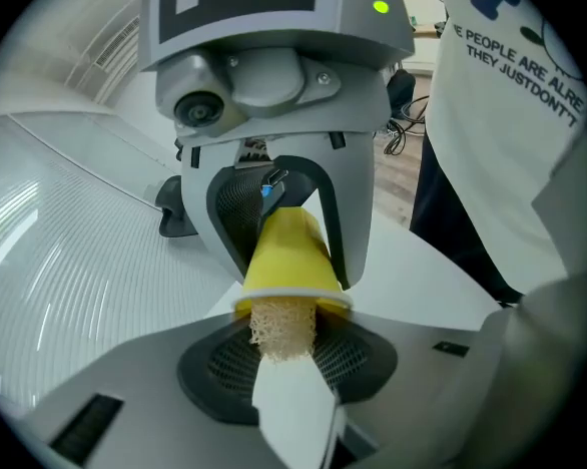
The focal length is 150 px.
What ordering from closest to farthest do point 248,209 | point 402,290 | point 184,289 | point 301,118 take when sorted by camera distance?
point 301,118, point 248,209, point 402,290, point 184,289

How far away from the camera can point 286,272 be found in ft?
0.256

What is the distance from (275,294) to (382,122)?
0.103 metres

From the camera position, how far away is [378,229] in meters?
0.235

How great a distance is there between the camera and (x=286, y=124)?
70mm

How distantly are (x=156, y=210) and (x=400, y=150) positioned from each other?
1895 mm

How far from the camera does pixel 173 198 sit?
0.662 m

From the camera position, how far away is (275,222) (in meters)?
0.109

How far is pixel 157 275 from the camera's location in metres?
0.491

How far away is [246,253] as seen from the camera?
0.117 metres

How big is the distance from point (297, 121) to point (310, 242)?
0.072 m

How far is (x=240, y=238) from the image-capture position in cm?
11.4

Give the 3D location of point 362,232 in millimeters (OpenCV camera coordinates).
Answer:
(44, -1, 94)

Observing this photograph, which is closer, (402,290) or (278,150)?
(278,150)

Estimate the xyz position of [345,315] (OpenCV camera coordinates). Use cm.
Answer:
(2.7, 4.1, 7.2)

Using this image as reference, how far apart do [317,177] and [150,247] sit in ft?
2.788

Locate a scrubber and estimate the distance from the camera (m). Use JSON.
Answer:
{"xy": [280, 328], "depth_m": 0.065}

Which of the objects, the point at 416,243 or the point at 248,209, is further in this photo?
the point at 416,243
